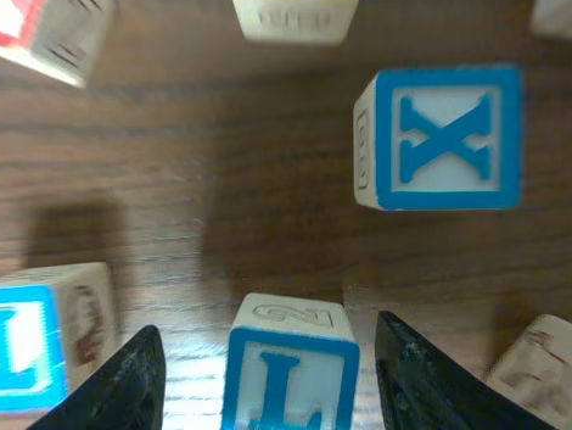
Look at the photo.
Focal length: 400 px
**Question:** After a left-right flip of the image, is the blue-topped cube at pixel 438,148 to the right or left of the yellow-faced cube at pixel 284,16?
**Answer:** left

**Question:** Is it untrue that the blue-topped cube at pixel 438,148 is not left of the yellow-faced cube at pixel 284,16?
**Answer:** no

